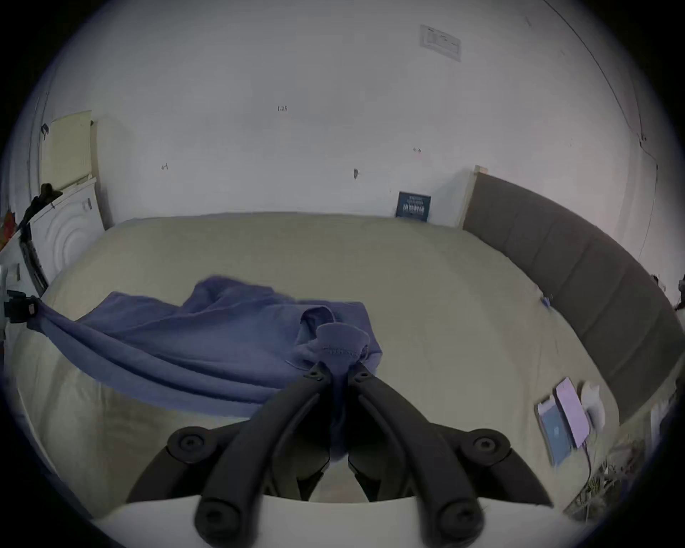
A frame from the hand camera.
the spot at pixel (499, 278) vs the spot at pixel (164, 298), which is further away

the spot at pixel (499, 278)

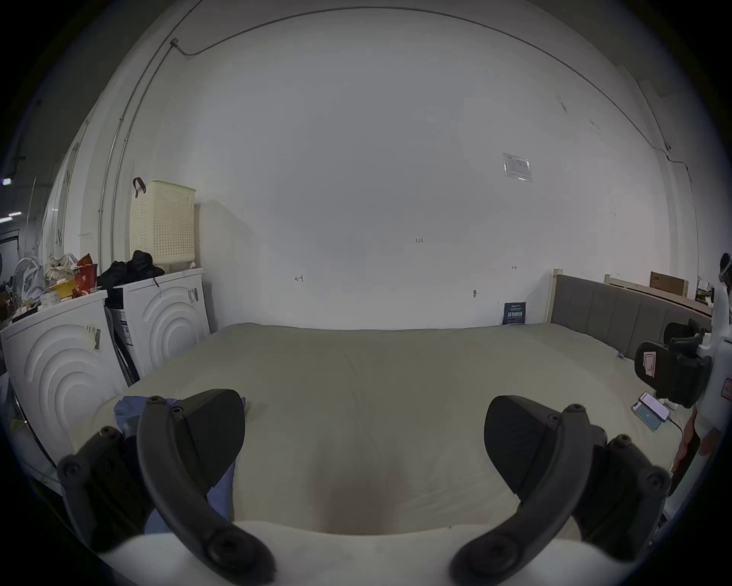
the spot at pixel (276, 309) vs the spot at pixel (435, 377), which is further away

the spot at pixel (276, 309)

